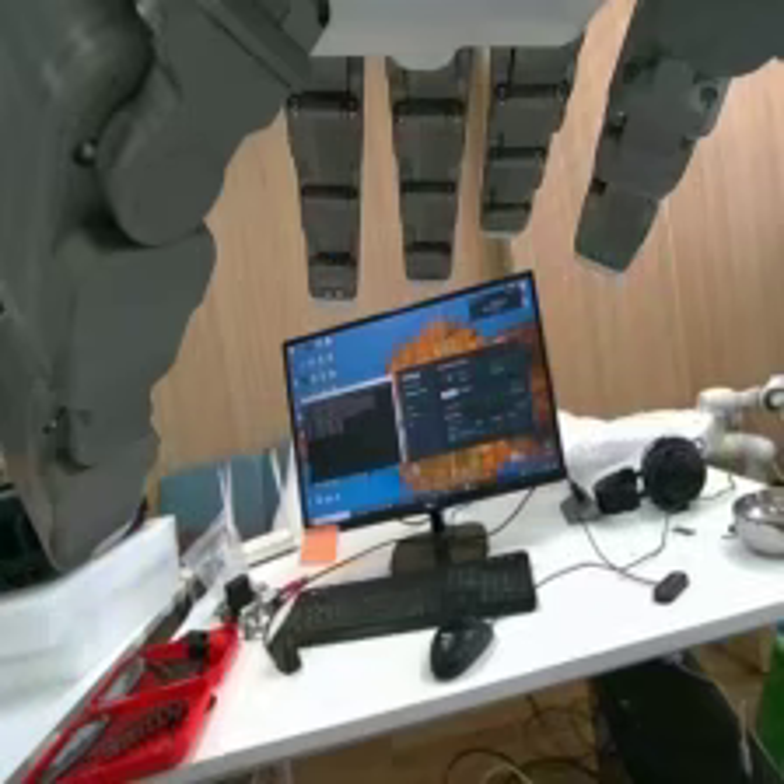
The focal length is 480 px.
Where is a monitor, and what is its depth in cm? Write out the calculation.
Pixel: (432, 407)
Edge pixels: (296, 434), (552, 390)
Span in pixels = sqrt((552 - 296)**2 + (434 - 390)**2) = 260 px
Physical span ~ 53.7 cm
Depth = focal length * physical span / span in pixels = 480 * 53.7 / 260 = 99.1 cm
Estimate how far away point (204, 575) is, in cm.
101.0
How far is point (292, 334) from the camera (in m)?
2.717
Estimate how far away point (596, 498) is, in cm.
98.6
